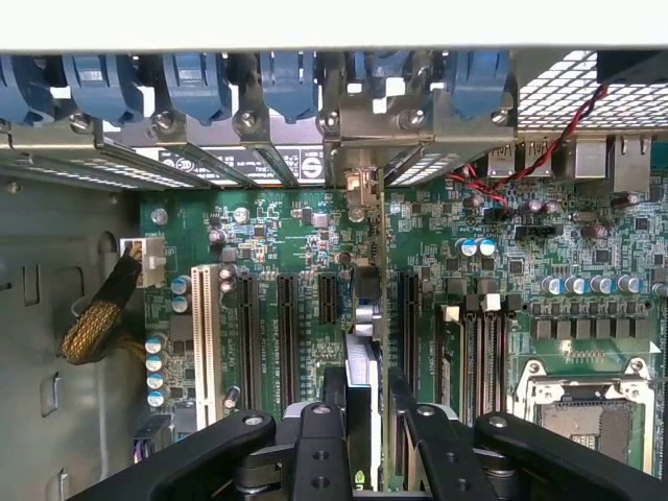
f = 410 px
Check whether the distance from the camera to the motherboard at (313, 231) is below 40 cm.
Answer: yes
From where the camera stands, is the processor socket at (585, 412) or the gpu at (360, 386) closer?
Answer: gpu
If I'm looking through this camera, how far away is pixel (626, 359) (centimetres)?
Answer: 21.6
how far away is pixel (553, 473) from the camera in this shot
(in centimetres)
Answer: 8.6
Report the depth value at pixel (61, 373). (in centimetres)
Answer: 15.8
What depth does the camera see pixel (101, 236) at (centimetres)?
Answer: 18.8
